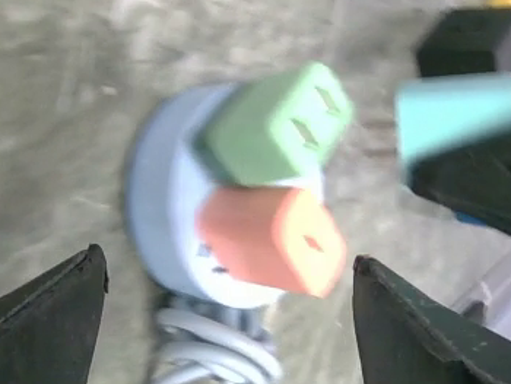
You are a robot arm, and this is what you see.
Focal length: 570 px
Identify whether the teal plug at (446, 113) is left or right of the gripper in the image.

right

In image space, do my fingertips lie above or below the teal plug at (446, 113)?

below

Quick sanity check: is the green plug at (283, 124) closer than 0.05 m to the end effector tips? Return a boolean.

false

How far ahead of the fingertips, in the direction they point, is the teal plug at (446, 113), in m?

0.074

